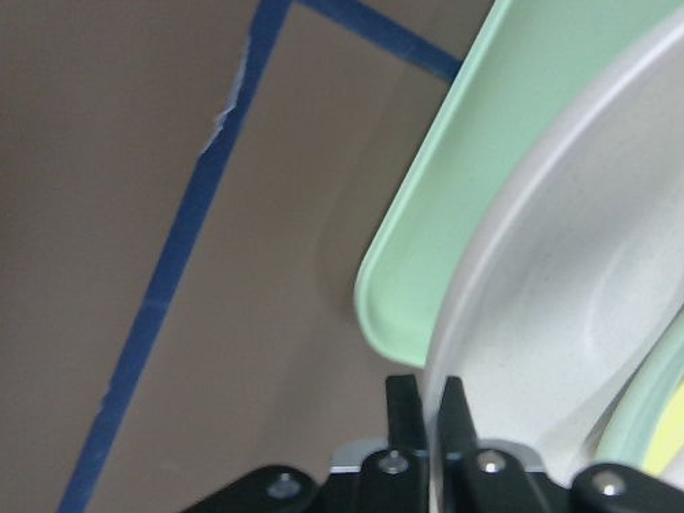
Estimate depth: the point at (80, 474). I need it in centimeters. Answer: about 24.6 centimeters
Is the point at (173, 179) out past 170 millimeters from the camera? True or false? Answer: true
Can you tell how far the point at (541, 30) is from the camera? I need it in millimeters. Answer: about 246 millimeters
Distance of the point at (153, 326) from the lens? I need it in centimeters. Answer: about 23.4 centimeters
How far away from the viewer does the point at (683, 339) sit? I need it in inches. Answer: about 7.3 inches
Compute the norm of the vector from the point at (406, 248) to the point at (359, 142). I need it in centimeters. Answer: about 5.0 centimeters
